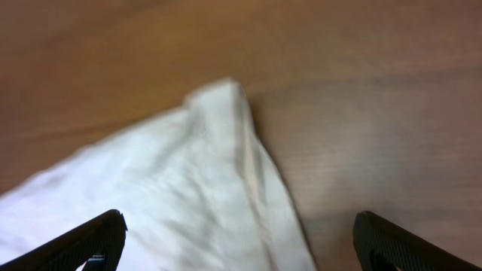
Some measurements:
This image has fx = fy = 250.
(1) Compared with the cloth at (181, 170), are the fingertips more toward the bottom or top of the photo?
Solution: Bottom
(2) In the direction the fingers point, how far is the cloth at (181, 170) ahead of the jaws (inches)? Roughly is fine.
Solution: 5 inches
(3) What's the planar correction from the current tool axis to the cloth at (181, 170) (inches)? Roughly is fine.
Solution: 2 inches left, 2 inches down
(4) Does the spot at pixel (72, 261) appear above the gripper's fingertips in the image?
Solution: No
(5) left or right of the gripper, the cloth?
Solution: Left
